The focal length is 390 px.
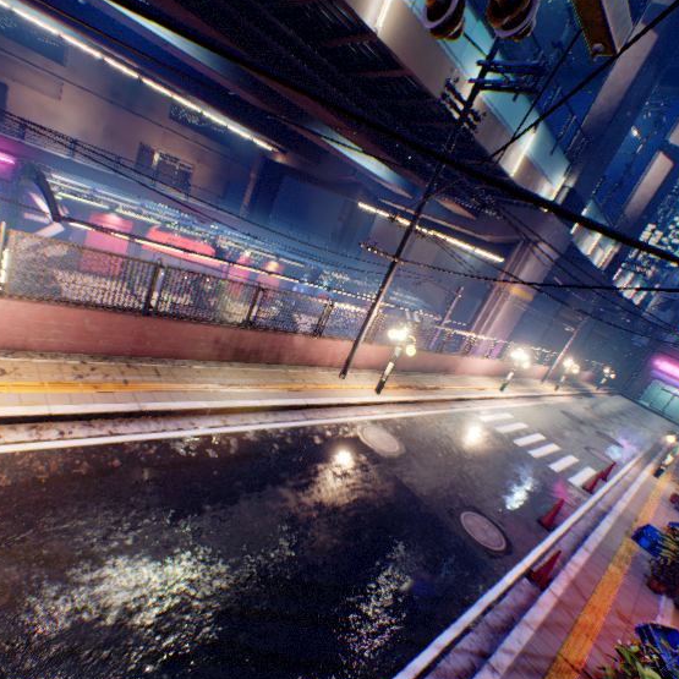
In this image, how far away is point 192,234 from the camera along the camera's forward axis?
21108mm

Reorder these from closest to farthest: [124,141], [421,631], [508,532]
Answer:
[421,631] → [508,532] → [124,141]

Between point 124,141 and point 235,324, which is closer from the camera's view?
point 235,324

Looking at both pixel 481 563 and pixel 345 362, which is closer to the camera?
pixel 481 563

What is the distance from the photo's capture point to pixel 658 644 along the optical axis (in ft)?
18.5

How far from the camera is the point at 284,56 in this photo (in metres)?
13.1

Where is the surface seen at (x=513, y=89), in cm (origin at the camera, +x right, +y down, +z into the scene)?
(426, -608, 998)

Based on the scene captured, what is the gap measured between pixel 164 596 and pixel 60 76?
49947mm

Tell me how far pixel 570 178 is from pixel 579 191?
110 cm

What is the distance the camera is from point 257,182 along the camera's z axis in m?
43.2

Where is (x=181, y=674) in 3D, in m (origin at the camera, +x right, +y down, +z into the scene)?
(-1.63, 3.46, 3.84)

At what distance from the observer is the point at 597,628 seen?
6708mm

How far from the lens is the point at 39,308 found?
716 cm

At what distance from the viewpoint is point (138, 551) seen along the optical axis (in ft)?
16.0

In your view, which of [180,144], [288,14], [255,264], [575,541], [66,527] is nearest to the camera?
[66,527]

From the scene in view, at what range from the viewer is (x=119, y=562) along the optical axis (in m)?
4.64

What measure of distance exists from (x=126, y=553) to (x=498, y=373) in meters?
22.4

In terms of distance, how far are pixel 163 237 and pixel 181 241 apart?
141 centimetres

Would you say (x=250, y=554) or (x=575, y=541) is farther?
(x=575, y=541)

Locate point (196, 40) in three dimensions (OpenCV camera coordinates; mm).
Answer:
(-613, -1269, 1744)

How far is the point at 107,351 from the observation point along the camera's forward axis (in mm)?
8268

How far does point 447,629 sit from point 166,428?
5.78 meters

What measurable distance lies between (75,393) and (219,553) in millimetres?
3934
